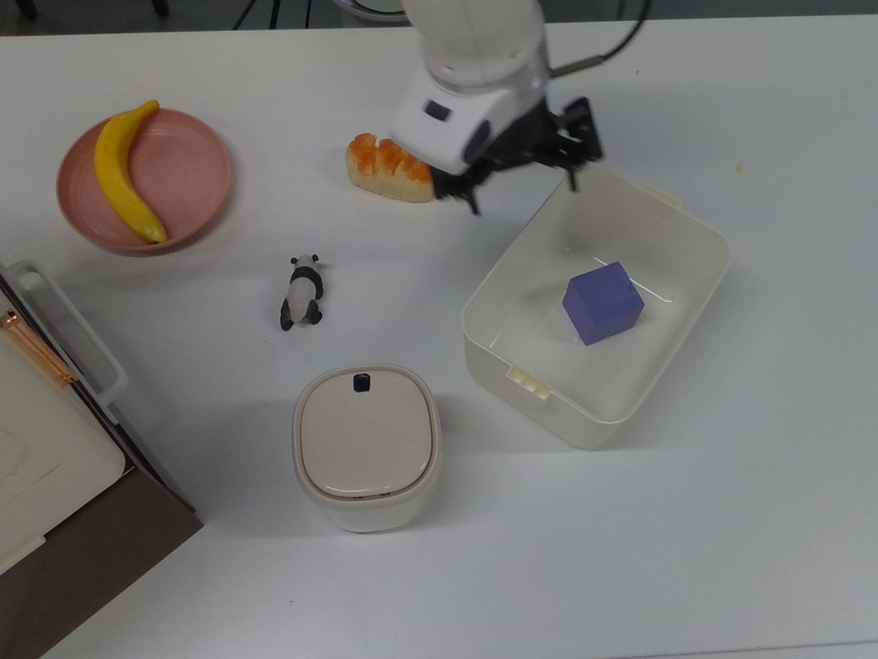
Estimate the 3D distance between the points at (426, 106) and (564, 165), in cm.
17.8
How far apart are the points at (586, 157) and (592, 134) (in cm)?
4.2
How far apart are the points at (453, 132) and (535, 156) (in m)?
0.133
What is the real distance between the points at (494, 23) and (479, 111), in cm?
6.8
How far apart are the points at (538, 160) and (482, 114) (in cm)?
13.9
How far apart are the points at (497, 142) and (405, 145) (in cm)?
8.1
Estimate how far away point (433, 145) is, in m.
0.572
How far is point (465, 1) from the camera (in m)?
0.488
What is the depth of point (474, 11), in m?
0.495
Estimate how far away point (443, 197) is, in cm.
72.8
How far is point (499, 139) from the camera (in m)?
0.626
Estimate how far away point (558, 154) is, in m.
0.698
